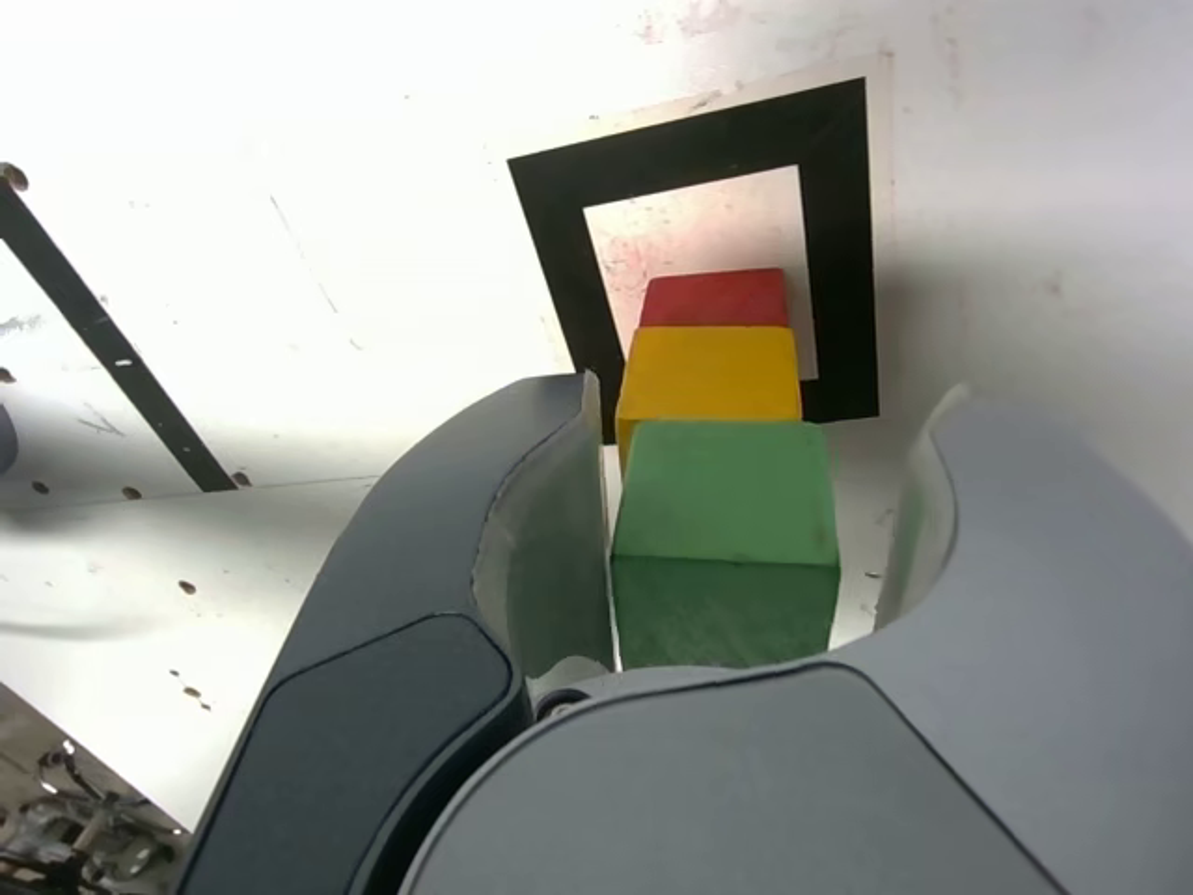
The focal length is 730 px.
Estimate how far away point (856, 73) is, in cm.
18.0
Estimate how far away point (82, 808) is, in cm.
262.5
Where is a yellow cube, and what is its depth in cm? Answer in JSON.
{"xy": [709, 373], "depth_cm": 17.0}
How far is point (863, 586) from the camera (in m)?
0.293
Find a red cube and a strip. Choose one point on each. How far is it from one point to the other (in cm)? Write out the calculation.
Red cube: at (714, 299), depth ≈ 20.4 cm
Strip: at (94, 334), depth ≈ 27.8 cm
Offset in the image plane ≈ 22.7 cm
Depth offset = 27.8 - 20.4 = 7.4 cm
Distance = √(offset in the image plane² + depth offset²) = √(22.7² + 7.4²) = 23.9 cm
